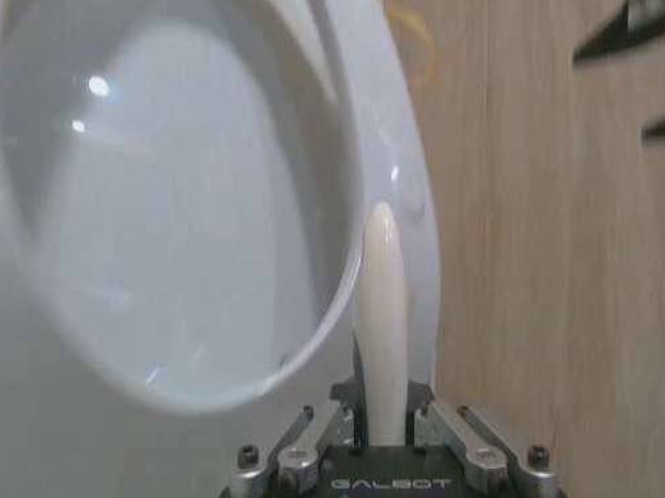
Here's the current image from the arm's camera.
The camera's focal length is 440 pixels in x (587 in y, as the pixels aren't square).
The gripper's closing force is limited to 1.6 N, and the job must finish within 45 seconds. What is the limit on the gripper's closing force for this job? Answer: The closing force is limited to 1.6 N.
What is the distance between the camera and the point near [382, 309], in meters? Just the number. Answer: 0.171
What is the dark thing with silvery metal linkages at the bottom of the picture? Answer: It is a robot gripper.
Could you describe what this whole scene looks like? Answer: A dark gripper with metal linkages reaches up from the bottom of the view, with a long, pale, rounded piece extending from its middle. Beside it is a glossy white bowl-like fixture with a rounded rim. On the right is a light brown wood-grain surface, with dark pointed shapes near the edge.
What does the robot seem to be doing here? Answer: Apparently working beside a white basin
